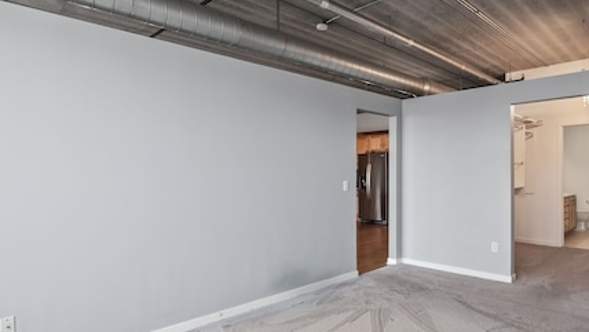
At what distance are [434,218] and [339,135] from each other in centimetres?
178

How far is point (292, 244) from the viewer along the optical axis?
13.3ft

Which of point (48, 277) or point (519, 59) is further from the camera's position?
point (519, 59)

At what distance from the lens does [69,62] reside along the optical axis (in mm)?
2861

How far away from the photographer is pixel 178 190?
10.9 feet

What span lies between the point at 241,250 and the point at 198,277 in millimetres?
454

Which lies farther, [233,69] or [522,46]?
[522,46]

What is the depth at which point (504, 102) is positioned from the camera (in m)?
4.36

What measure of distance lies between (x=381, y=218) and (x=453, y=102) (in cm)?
497

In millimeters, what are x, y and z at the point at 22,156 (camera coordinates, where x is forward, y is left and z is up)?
(2691, 1676, 55)

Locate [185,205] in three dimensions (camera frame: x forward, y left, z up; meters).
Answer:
(3.36, 0.88, -0.34)

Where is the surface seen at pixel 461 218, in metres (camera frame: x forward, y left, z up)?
(4.72, -2.16, -0.67)

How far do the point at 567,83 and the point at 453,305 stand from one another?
8.71 ft

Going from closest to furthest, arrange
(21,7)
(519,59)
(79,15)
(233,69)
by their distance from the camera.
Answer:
(21,7)
(233,69)
(79,15)
(519,59)

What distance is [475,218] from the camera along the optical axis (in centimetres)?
458

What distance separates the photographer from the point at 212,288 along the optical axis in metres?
3.48

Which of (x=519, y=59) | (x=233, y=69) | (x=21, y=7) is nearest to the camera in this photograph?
(x=21, y=7)

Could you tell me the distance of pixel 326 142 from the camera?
442 cm

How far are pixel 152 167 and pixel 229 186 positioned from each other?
69cm

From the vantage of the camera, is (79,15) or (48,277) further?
(79,15)

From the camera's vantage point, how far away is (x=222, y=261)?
11.7 feet

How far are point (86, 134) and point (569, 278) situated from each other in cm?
515

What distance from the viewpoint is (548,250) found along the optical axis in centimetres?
585
